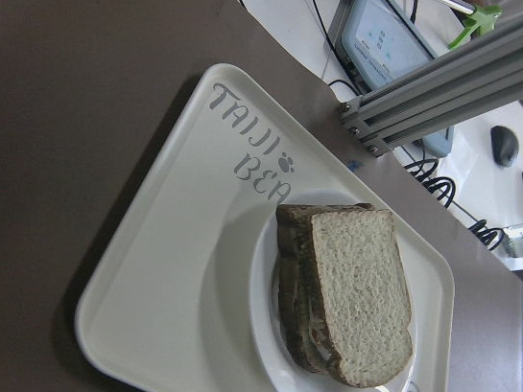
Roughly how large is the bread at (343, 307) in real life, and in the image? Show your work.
True span ≈ 13.5 cm
Endpoints: (340, 206), (347, 386)
Apparent span = √((347 - 340)² + (386 - 206)²) = 180 px
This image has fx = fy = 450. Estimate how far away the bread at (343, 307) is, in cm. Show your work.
Depth = focal length × true span / apparent span = 450 × 13.5 / 180 = 33.8 cm
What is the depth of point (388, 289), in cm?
36.8
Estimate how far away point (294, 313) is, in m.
0.340
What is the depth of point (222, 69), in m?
0.379
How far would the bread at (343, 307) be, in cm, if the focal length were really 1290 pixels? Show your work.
Depth = focal length × true span / apparent span = 1290 × 13.5 / 180 = 96.8 cm
